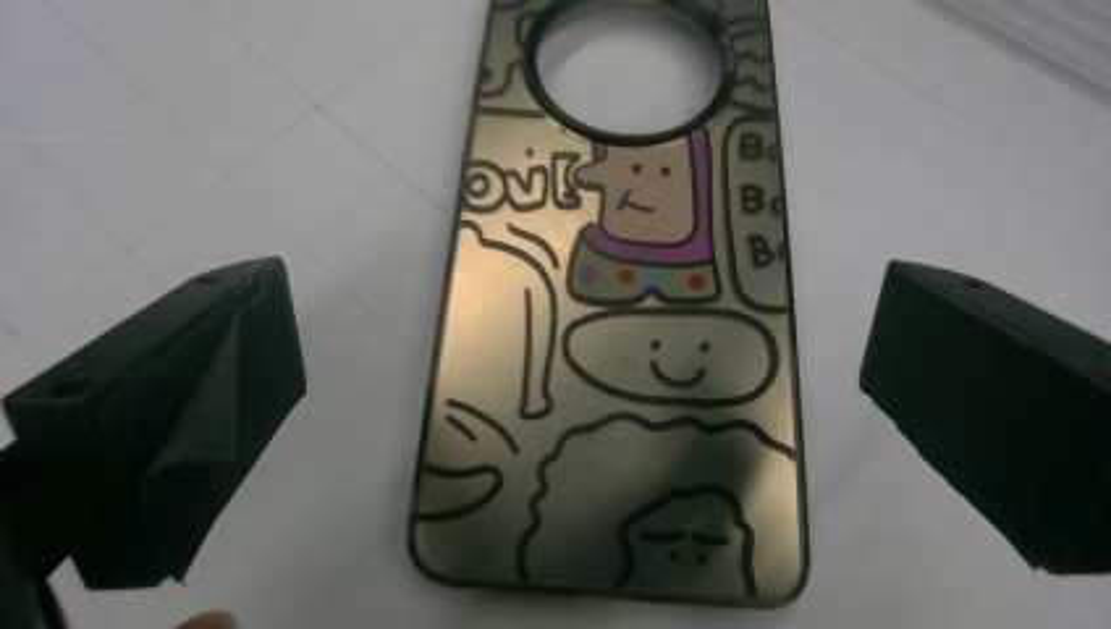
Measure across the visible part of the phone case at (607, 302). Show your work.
Actual size ≈ 7.7 cm
Endpoints: (444, 302), (790, 302)
Size in pixels = 790 − 444 = 346 px
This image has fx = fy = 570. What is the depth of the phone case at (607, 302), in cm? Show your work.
Depth = focal length × actual size ÷ size in pixels = 570 × 7.7 ÷ 346 = 12.7 cm
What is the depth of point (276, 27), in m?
0.168
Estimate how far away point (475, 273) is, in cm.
12.9
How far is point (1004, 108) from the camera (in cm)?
16.3
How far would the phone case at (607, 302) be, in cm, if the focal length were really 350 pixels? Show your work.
Depth = focal length × actual size ÷ size in pixels = 350 × 7.7 ÷ 346 = 7.8 cm
